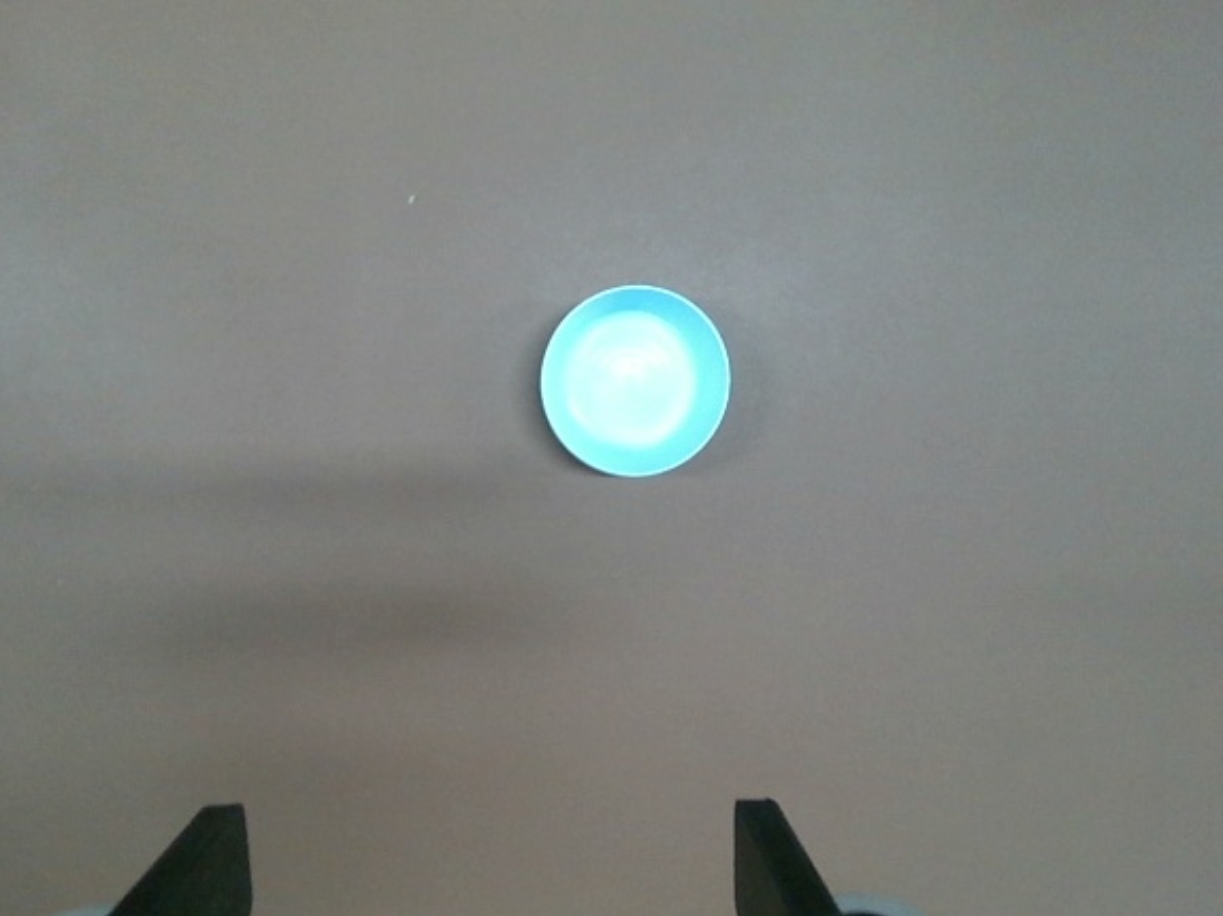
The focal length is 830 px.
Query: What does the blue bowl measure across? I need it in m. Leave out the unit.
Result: 0.124
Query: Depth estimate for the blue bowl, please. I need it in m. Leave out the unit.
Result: 0.558
